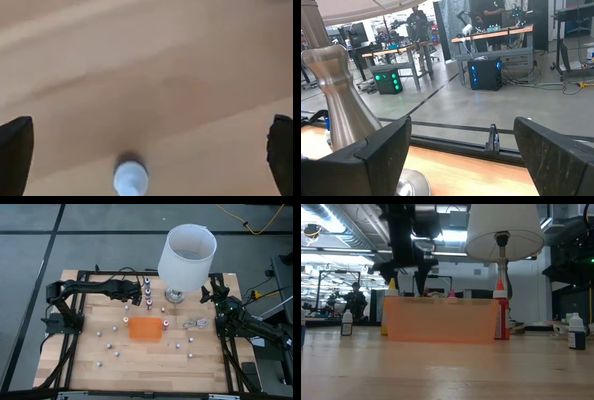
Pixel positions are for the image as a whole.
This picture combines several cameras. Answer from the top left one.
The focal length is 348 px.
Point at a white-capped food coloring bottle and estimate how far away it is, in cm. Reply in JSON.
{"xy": [128, 180], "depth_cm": 17.3}
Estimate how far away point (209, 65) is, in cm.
20.7
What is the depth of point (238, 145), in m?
0.205
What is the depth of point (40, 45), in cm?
21.0
